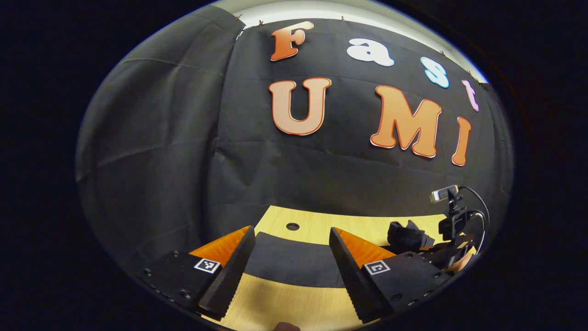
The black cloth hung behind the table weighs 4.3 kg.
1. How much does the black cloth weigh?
4.3 kg
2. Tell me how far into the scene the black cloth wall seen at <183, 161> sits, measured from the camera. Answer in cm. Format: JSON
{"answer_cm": 50.9}
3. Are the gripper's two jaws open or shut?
The gripper's two jaws are open, with a gap between them.
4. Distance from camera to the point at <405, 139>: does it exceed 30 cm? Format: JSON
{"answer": true}
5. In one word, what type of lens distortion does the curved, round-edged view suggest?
Fisheye
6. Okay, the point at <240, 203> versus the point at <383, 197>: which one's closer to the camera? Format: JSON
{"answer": "point at <383, 197>"}
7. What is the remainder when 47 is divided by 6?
The remainder is 5, because 6 times 7 is 42.
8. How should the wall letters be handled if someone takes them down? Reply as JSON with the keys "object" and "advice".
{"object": "wall letters", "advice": "Peel each one off slowly while supporting its edges so it doesn't bend or tear the cloth."}
